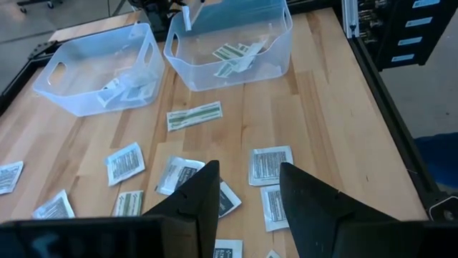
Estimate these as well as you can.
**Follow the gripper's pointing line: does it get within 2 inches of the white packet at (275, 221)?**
No

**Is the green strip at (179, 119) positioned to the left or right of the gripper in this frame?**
My answer: left.

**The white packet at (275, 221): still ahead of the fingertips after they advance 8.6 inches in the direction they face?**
No

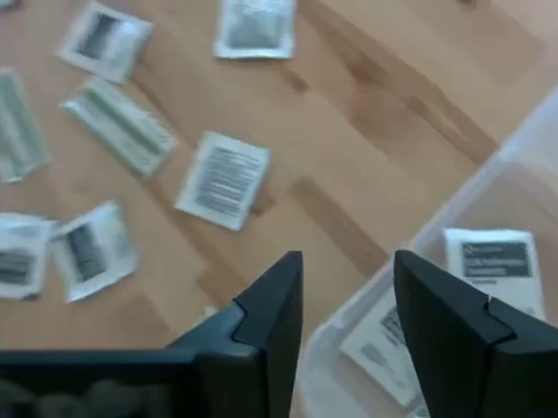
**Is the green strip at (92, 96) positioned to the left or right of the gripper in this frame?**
My answer: left.

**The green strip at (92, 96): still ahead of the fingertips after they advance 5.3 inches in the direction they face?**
Yes

